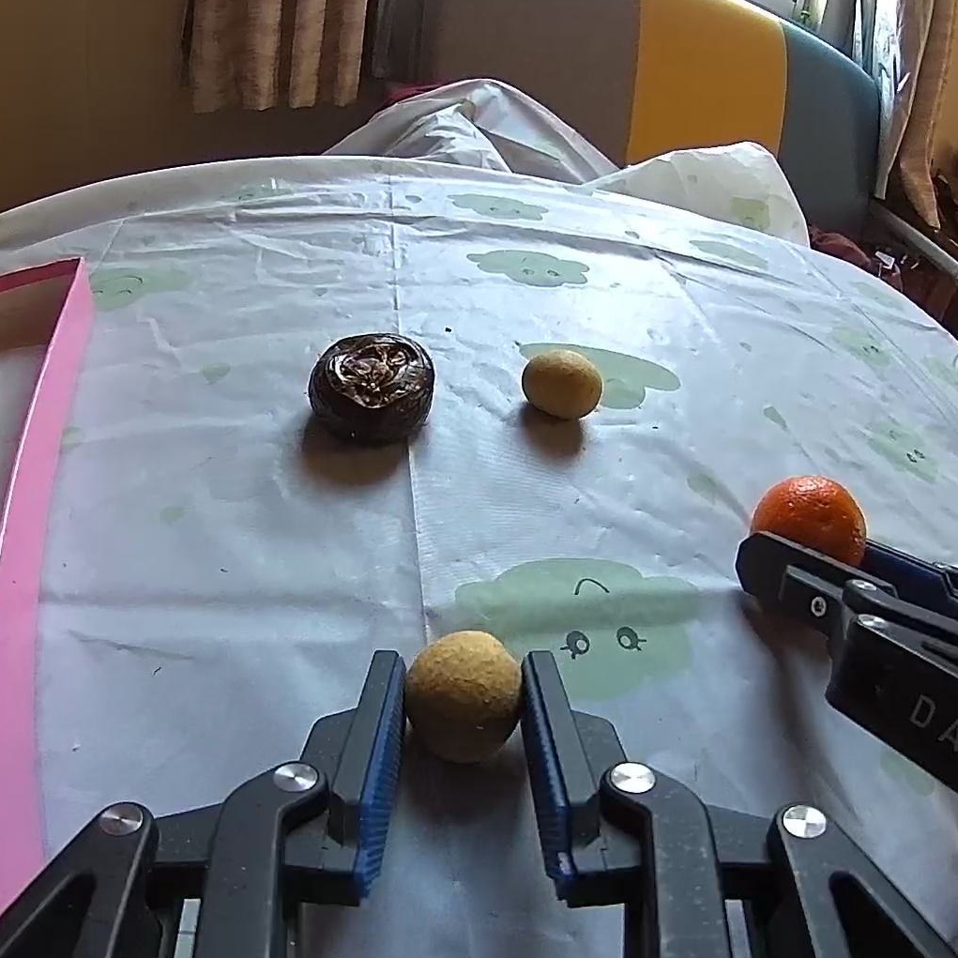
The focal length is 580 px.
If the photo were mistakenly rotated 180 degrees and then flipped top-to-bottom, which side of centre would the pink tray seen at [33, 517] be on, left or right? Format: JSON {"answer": "right"}
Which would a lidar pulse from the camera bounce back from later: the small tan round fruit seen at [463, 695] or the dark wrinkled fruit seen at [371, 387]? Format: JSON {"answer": "the dark wrinkled fruit"}
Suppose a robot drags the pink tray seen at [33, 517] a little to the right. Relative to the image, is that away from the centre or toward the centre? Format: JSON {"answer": "toward the centre"}
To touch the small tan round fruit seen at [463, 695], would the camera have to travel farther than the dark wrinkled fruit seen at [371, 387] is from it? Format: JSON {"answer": "no"}
